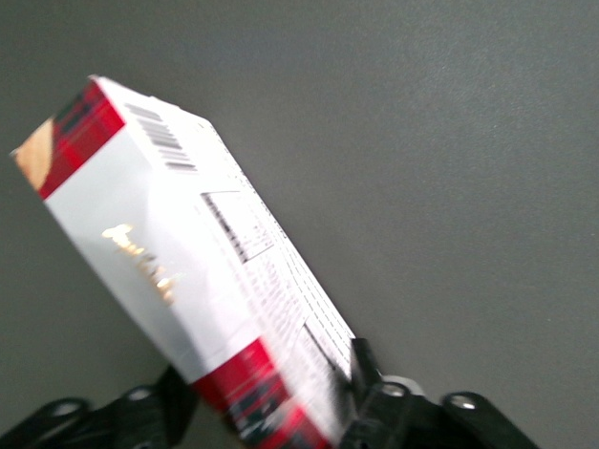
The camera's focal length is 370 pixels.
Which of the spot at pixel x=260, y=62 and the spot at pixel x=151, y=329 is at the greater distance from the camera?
the spot at pixel x=260, y=62
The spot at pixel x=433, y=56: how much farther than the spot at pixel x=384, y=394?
1.9 inches
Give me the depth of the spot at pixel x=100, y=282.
7.2 inches
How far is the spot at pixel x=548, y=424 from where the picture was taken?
6.3 inches
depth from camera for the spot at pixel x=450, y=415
3.7 inches
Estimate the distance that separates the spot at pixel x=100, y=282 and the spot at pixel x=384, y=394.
5.8 inches
